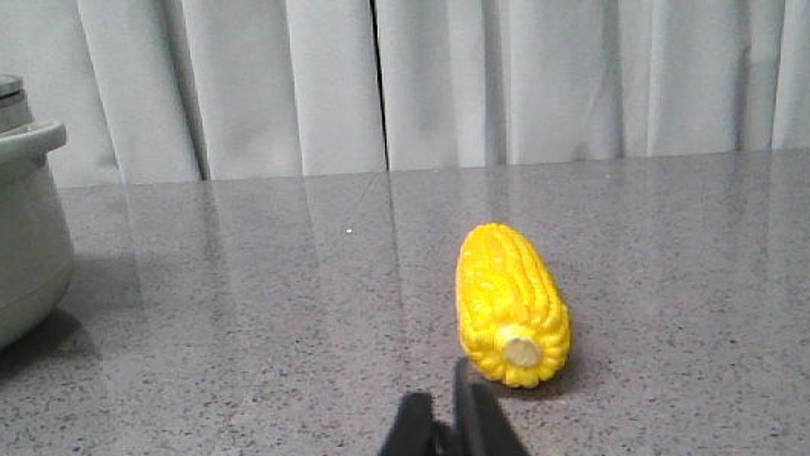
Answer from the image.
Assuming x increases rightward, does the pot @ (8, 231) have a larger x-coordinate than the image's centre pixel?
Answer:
No.
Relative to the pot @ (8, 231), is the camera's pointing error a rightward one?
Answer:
Yes.
